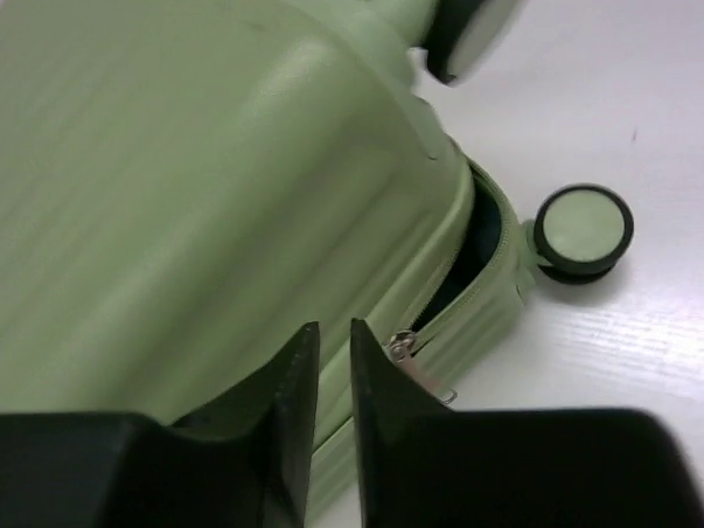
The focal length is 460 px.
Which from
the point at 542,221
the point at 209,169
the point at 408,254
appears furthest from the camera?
the point at 542,221

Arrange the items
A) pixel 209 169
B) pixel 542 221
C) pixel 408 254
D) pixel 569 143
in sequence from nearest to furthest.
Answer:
pixel 209 169 < pixel 408 254 < pixel 542 221 < pixel 569 143

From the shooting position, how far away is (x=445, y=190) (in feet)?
0.642

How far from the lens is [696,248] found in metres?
0.289

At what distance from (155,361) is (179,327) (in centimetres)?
1.5

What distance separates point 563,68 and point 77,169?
1.192ft

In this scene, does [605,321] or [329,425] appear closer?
[329,425]

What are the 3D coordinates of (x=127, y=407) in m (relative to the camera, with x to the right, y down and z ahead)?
(-0.079, 0.050, 0.160)

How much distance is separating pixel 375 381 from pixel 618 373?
0.834 feet

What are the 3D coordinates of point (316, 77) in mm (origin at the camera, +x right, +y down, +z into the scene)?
(-11, -60, 149)

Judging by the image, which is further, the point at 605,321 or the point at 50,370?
the point at 605,321

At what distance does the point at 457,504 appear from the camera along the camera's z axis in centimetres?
2.9

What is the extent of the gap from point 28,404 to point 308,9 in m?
0.164

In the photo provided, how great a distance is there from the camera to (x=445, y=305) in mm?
223

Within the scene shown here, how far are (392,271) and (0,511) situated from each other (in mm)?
174

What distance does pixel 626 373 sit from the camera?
0.282 meters

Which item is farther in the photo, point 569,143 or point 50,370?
point 569,143

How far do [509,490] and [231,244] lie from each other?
5.35 inches

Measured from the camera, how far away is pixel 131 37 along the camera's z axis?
0.708 feet

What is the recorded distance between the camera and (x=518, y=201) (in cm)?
35.4

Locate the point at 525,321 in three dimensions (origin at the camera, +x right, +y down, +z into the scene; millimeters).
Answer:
(121, 40, 320)

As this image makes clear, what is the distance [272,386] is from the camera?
9.1 centimetres

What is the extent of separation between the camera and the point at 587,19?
383 millimetres
